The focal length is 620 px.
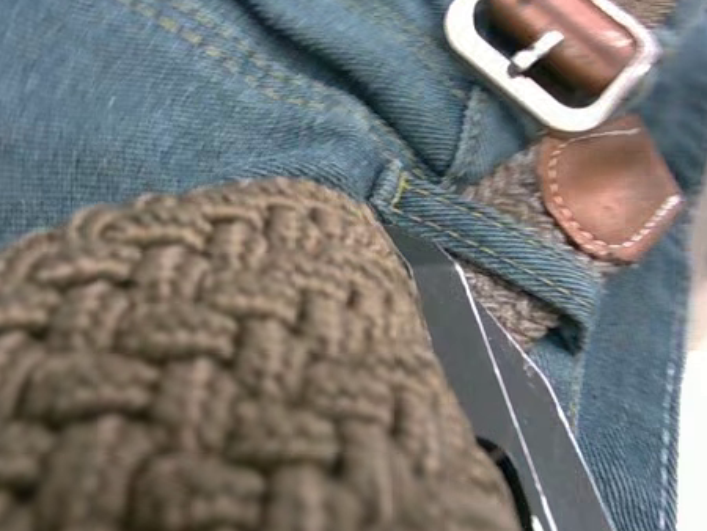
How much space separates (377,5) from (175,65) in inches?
1.72

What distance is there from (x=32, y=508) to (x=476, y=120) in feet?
0.33

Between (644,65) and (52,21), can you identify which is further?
(644,65)

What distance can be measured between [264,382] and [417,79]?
0.276 feet

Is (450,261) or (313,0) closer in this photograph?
(450,261)

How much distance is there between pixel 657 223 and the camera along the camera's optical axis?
4.50 inches

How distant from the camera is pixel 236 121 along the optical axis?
98mm

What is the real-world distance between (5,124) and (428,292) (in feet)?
0.20

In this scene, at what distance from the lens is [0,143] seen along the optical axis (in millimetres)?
80

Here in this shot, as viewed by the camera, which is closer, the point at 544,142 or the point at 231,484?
the point at 231,484

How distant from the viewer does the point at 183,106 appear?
0.09m

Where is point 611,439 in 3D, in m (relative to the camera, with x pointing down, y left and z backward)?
(0.029, -0.043, -0.109)

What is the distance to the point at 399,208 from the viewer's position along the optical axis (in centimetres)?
10.2

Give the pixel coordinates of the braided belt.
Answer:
(159,399)

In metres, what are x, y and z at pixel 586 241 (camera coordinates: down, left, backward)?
(-0.004, -0.039, -0.108)

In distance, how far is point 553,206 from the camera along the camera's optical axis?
0.355 ft

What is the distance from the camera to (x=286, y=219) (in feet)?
0.20

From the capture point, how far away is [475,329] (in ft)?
0.23
